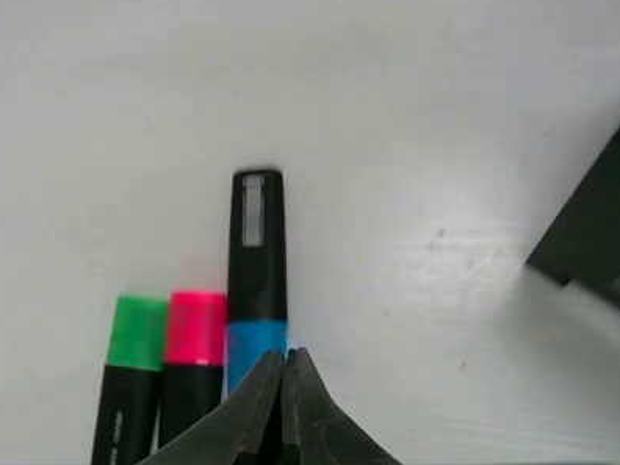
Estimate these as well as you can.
1. Tell me if the green cap at column 140, row 317 is wider than 0.4 inches. (yes/no)
yes
2. Tell me the distance from the viewpoint to the green cap at column 140, row 317.
I'd say 11.0 inches.
3. Estimate the true distance between the blue-capped marker at column 259, row 277 and the green-capped marker at column 129, row 392.
That's roughly 3.0 inches.
4. What distance is the green-capped marker at column 129, row 392 from the camera at?
Maybe 10.7 inches.
